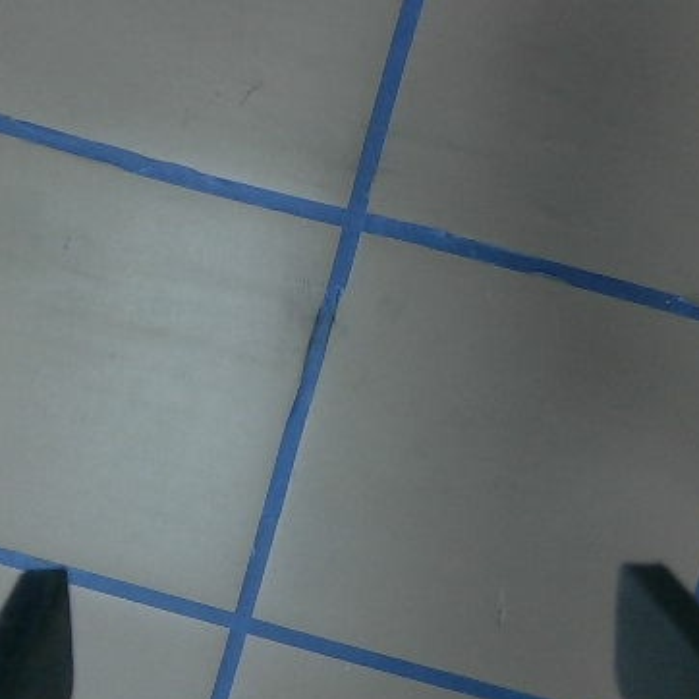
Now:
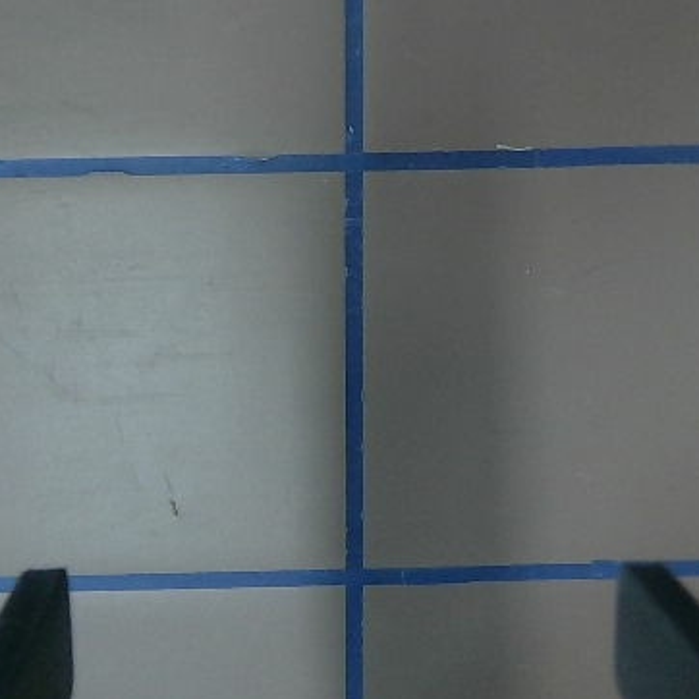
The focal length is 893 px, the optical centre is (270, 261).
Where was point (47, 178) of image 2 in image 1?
[488, 264]
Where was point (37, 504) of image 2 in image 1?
[365, 573]
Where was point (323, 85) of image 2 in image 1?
out of view
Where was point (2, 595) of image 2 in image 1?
[300, 650]
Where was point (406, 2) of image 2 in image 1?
out of view
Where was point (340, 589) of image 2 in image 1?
out of view
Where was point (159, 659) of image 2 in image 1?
out of view
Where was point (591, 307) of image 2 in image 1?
out of view
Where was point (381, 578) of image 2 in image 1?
out of view
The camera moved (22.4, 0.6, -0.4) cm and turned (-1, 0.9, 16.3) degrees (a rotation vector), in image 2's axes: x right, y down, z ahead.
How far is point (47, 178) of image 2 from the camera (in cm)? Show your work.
In image 1: (488, 264)
Lens distortion: small
With the camera's turn undone = (488, 264) rotated by (1, -0.9, -16.3) degrees = (463, 189)
Disparity in x = 463 - 47 = 416 px
Pixels from centre = 463 - 270 = 193 px
Depth = (focal length * move right - pixels from centre * move ahead) / disparity = (893 * 22.4 - 193 * (-0.4)) / 416 = (20003.2 - (-77.2)) / 416 = 20080.4 / 416 = 48.3 cm
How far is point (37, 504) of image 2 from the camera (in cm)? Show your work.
In image 1: (365, 573)
Lens distortion: small
With the camera's turn undone = (365, 573) rotated by (1, -0.9, -16.3) degrees = (431, 518)
Disparity in x = 431 - 37 = 394 px
Pixels from centre = 431 - 270 = 161 px
Depth = (focal length * move right - pixels from centre * move ahead) / disparity = (893 * 22.4 - 161 * (-0.4)) / 394 = (20003.2 - (-64.4)) / 394 = 20067.6 / 394 = 50.9 cm
